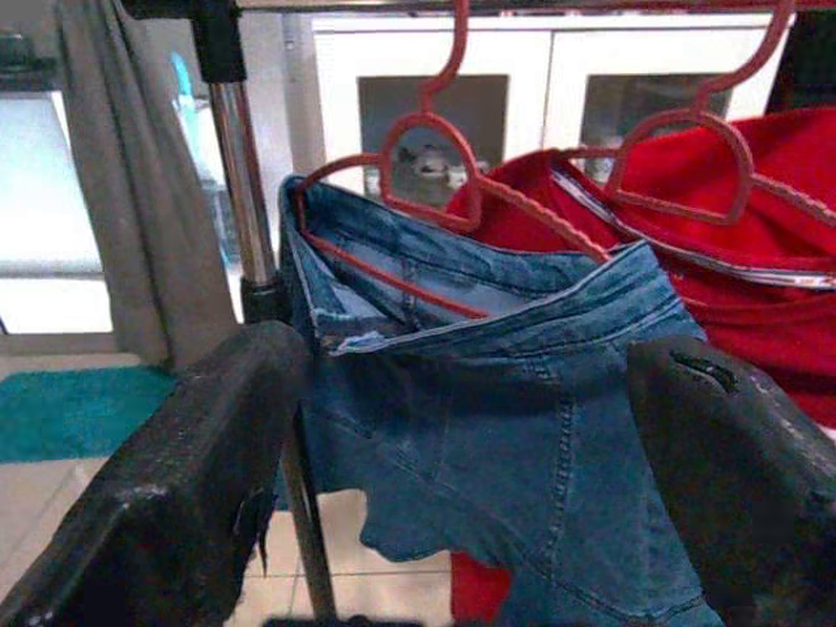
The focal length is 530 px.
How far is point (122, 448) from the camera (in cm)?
6.6
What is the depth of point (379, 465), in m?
0.457
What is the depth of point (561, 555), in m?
0.342
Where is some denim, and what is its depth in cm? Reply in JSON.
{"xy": [486, 436], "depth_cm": 36.3}
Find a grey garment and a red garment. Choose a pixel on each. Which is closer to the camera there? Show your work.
Grey garment: pixel (173, 314), depth ≈ 124.4 cm
Red garment: pixel (776, 327), depth ≈ 31.3 cm
Compare the depths: 31.3 < 124.4
Closer to the camera: red garment
